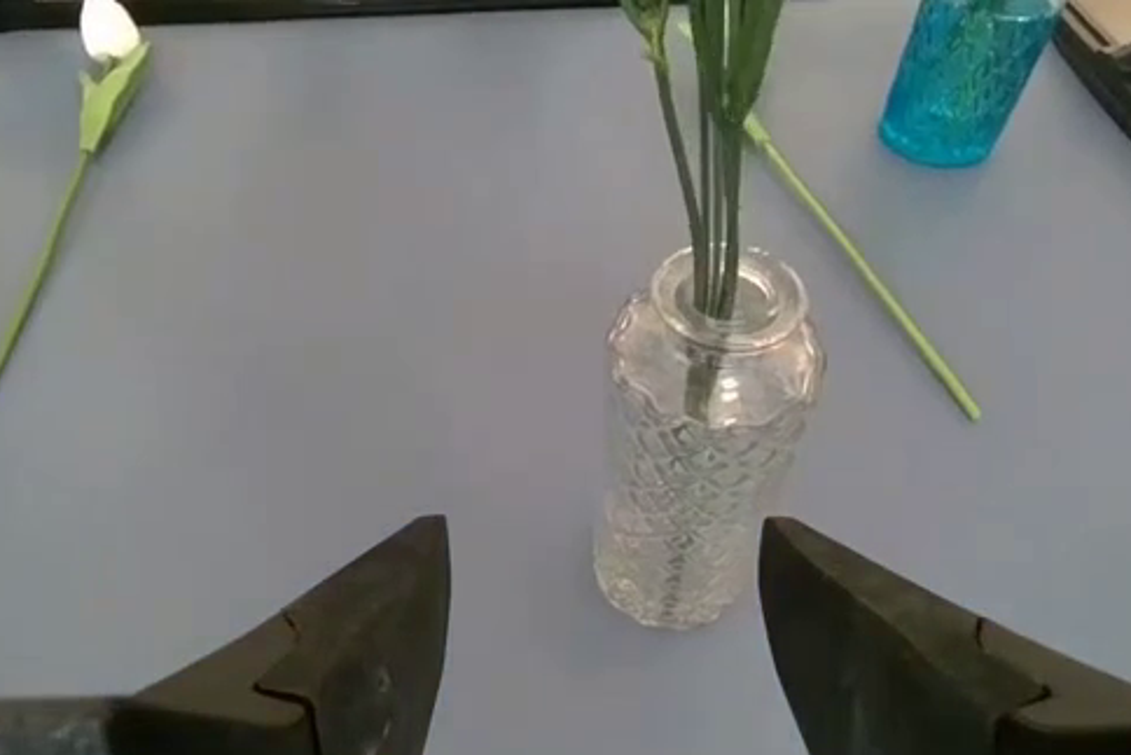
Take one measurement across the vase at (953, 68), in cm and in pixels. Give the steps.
Actual size: about 6.3 cm
Opposite edges: (906, 51), (1022, 93)
Apparent size = sqrt((1022 - 906)^2 + (93 - 51)^2) = 123 px
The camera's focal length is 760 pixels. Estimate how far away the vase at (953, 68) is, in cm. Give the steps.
Distance = focal length * actual size / apparent size = 760 * 6.3 / 123 = 38.9 cm
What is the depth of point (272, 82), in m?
0.488
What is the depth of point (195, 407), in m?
0.330
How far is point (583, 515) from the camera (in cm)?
29.5
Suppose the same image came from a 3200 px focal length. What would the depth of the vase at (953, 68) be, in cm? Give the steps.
Distance = focal length * actual size / apparent size = 3200 * 6.3 / 123 = 163.9 cm
